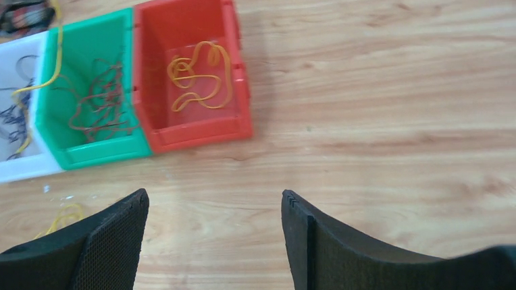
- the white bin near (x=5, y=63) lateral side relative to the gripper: Left.
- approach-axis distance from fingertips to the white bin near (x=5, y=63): 0.285 metres.
